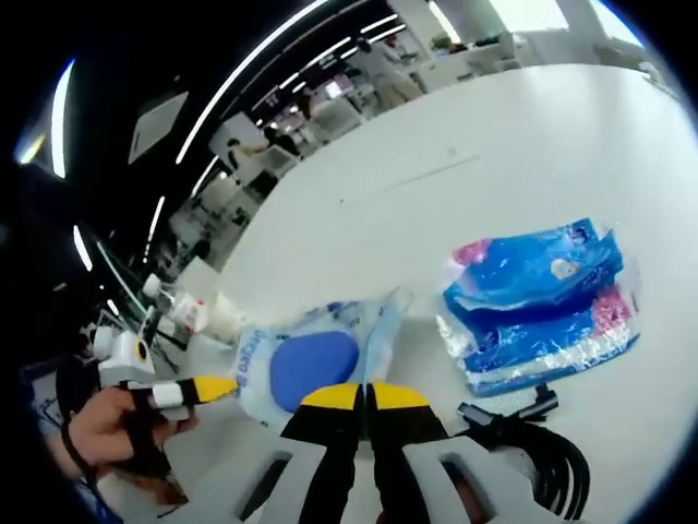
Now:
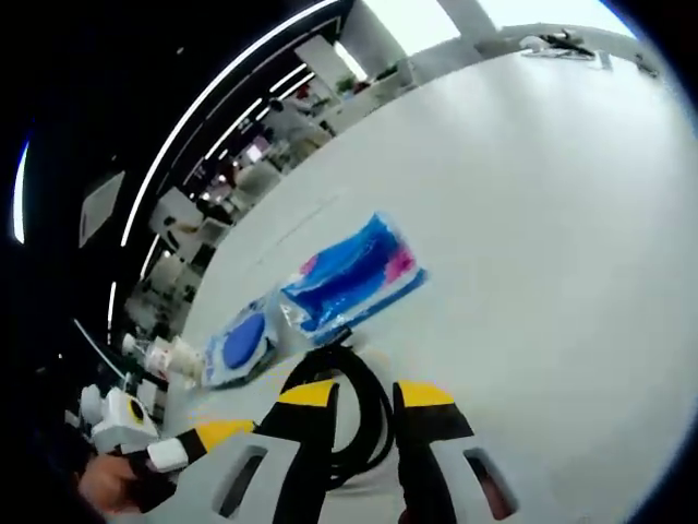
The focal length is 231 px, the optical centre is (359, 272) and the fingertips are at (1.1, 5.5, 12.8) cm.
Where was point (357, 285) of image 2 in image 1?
[550, 320]
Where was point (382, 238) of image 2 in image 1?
[610, 271]
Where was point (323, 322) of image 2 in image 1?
[496, 363]
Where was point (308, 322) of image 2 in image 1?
[474, 356]
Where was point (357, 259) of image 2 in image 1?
[573, 287]
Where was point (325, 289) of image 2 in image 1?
[512, 314]
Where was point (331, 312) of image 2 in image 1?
[510, 350]
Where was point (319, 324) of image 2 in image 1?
[489, 364]
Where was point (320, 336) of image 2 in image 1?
[490, 387]
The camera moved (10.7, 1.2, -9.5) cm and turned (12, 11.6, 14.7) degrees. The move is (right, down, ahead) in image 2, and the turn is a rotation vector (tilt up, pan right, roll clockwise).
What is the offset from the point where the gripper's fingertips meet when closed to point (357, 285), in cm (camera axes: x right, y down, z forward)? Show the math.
Match in image 1: (550, 320)
Lens distortion: too large to triangulate
Depth ≈ 21.4 cm
Right of the camera = (x − centre x) × depth ÷ focal length = (357 − 359) × 21.4 ÷ 231 = -0.2 cm
Down from the camera = (y − centre y) × depth ÷ focal length = (285 − 272) × 21.4 ÷ 231 = 1.2 cm
From the fingertips = (right, down, depth) − fingertips = (-0.2, 1.2, 21.4) − (1.1, 5.5, 12.8) = (-1.3, -4.3, 8.6) cm
Between the fingers? no
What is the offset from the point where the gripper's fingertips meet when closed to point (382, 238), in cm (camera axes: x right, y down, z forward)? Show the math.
Match in image 1: (610, 271)
Lens distortion: too large to triangulate
Depth ≈ 19.9 cm
Right of the camera = (x − centre x) × depth ÷ focal length = (382 − 359) × 19.9 ÷ 231 = 2.0 cm
Down from the camera = (y − centre y) × depth ÷ focal length = (238 − 272) × 19.9 ÷ 231 = -2.9 cm
From the fingertips = (right, down, depth) − fingertips = (2.0, -2.9, 19.9) − (1.1, 5.5, 12.8) = (0.9, -8.4, 7.1) cm
Between the fingers? no
